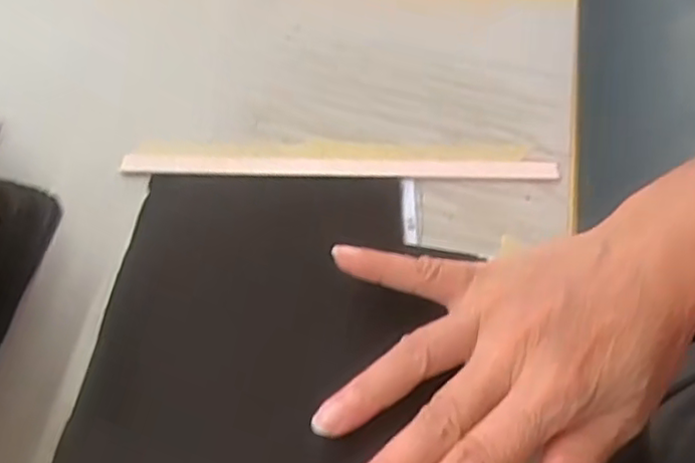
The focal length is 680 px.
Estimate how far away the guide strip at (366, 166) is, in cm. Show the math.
Opposite edges: (121, 163), (559, 172)
Actual size ≈ 22.1 cm
Apparent size = √((559 − 121)² + (172 − 163)²) = 438 px
Depth = focal length × actual size ÷ apparent size = 680 × 22.1 ÷ 438 = 34.3 cm
